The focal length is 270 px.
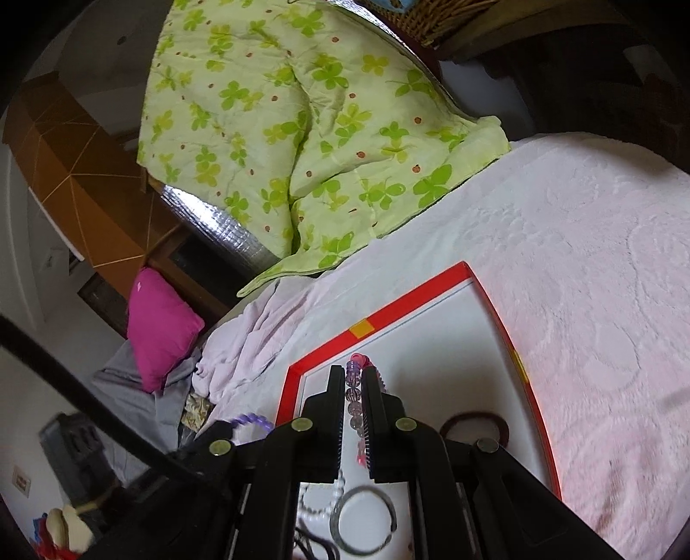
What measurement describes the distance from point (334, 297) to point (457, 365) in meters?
0.301

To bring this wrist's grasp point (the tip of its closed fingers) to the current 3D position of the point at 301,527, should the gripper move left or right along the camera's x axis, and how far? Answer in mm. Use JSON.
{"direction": "left", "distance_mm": 48}

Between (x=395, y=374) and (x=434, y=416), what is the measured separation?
6.6cm

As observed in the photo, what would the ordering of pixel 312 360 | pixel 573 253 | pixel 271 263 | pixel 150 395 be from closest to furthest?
pixel 573 253
pixel 312 360
pixel 150 395
pixel 271 263

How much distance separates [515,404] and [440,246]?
0.239m

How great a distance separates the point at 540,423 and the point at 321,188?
692 millimetres

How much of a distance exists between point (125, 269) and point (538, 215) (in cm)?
125.8

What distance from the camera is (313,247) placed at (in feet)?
2.183

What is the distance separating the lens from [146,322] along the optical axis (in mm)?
719

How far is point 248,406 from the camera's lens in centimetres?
45.4

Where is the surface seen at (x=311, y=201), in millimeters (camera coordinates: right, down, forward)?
(-107, -284, 696)

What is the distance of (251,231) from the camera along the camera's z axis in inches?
31.83

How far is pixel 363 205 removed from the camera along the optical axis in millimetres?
589

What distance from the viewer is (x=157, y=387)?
70.9 centimetres

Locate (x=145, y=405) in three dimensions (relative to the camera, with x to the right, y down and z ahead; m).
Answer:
(-0.692, 0.344, 0.650)

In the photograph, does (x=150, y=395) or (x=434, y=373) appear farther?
(x=150, y=395)

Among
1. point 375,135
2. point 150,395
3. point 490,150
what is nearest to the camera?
point 490,150

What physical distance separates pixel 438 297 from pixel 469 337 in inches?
2.49

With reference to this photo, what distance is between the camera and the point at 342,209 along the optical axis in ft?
2.058

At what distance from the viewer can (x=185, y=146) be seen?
0.654 m

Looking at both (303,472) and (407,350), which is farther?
(407,350)

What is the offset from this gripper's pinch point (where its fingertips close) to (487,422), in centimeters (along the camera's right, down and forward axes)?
(9.5, 4.7, 2.5)

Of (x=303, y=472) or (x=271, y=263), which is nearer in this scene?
(x=303, y=472)

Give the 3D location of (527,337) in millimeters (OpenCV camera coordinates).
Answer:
(141, 27, 176)

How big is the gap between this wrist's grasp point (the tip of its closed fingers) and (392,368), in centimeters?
13.5

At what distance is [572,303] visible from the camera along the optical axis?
15.6 centimetres

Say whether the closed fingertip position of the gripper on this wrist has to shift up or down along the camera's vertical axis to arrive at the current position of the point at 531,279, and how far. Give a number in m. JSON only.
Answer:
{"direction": "up", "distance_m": 0.059}
